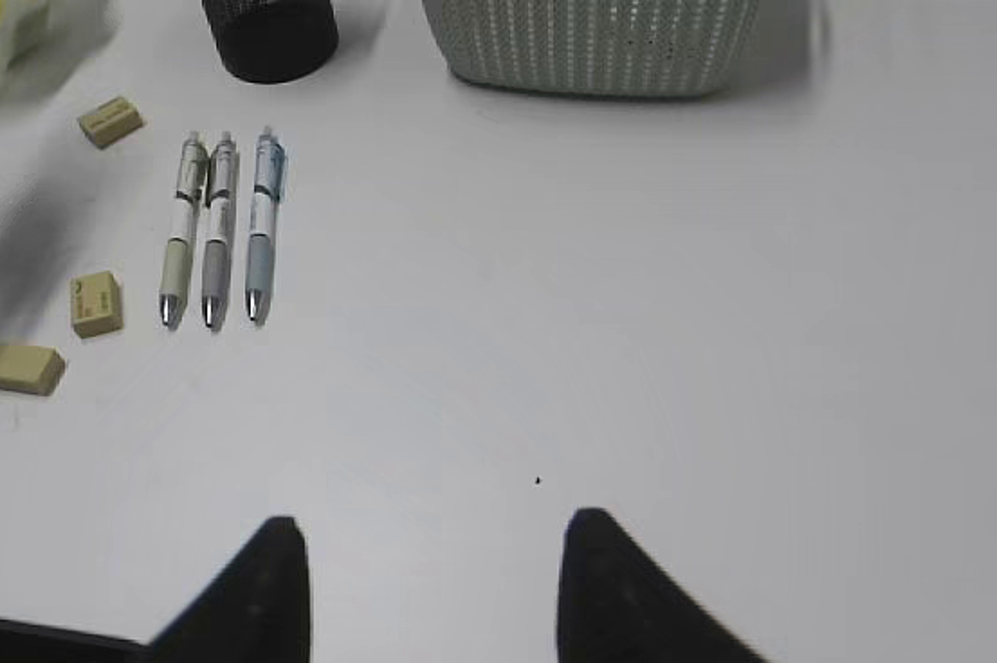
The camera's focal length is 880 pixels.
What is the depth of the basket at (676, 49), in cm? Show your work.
Actual size ≈ 16.3 cm
Edges: (440, 48), (741, 48)
Apparent size = 741 − 440 = 301 px
Distance = focal length × actual size / apparent size = 880 × 16.3 / 301 = 47.7 cm
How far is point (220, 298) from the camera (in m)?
0.445
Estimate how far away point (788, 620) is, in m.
0.329
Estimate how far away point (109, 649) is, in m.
0.354
